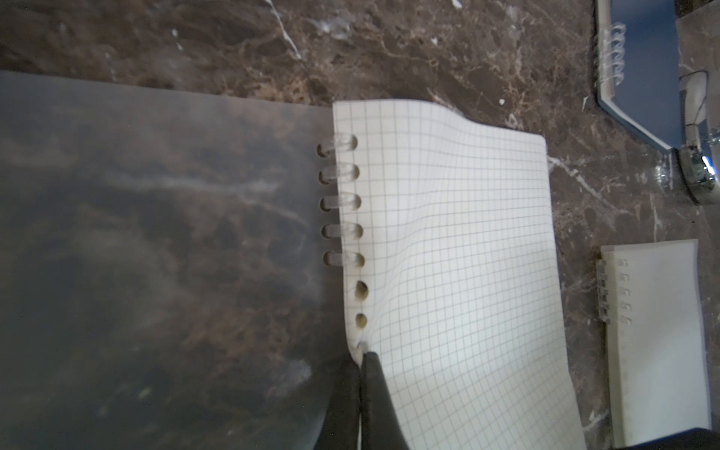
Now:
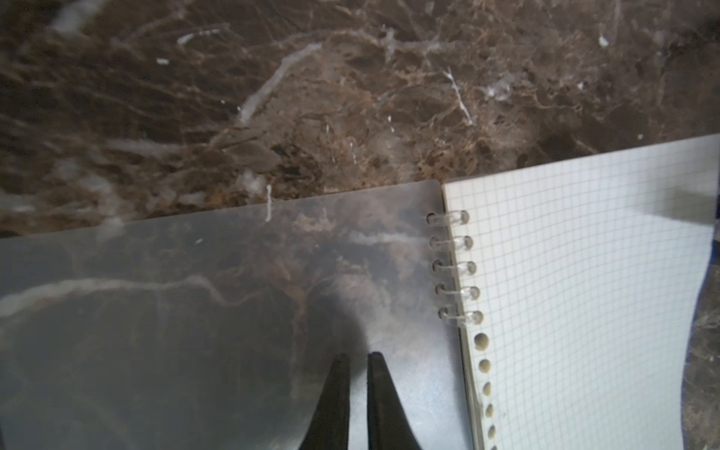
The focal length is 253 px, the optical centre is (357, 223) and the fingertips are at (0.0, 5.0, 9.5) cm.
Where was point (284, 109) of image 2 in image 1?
out of view
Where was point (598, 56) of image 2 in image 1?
[452, 16]
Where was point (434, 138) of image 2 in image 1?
[246, 67]
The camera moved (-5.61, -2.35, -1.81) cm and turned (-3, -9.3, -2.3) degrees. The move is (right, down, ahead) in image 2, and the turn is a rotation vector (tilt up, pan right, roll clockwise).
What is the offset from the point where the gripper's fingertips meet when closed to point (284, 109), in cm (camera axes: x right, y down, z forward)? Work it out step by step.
In image 1: out of view, so can't triangulate
Depth ≈ 9.3 cm
Right of the camera ≈ -2.7 cm
Down from the camera ≈ -3.9 cm
From the fingertips = (right, down, depth) − fingertips = (-2.7, -3.9, 9.3) − (0.0, 5.0, 9.5) = (-2.7, -8.9, -0.2) cm
If I closed now, would that point be between the fingertips? no
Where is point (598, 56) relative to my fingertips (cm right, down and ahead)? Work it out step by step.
In image 1: (452, 16)
Lens distortion: small
Corrected for the turn = (452, 16) rotated by (3, 9.3, 2.3) degrees = (519, -21)
Disparity in x = 519 − 598 = -79 px
Pixels from centre = 519 − 357 = 162 px
Depth = (focal length × move right − pixels from centre × move ahead) / disparity = (253 × (-5.61) − 162 × (-1.81)) / (-79) = (-1419.33 − (-293.22)) / (-79) = -1126.11 / (-79) = 14.3 cm
Right of the camera ≈ 13.6 cm
Down from the camera ≈ -8.9 cm
From the fingertips = (right, down, depth) − fingertips = (13.6, -8.9, 14.3) − (0.0, 5.0, 9.5) = (13.6, -13.9, 4.8) cm
If I closed now, would that point be between the fingertips? no
